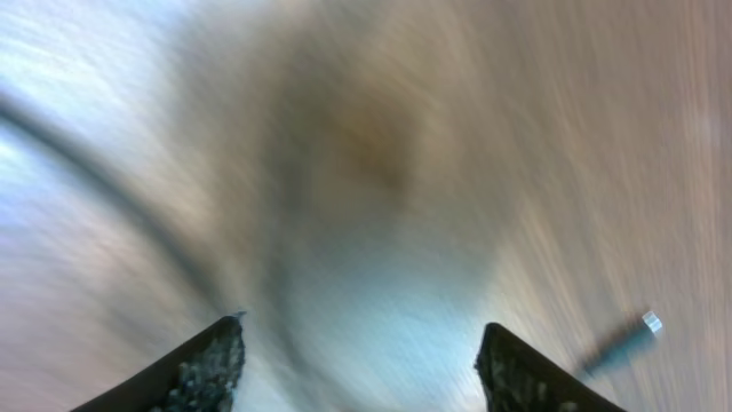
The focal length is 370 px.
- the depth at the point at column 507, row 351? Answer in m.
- 0.08 m.
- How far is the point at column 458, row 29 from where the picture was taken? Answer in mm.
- 96 mm.
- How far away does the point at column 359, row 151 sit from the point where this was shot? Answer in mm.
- 103 mm.
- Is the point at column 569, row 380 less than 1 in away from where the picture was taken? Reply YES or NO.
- NO.
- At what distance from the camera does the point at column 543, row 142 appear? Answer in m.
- 0.12 m.
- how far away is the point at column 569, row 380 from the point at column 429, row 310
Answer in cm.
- 7 cm.
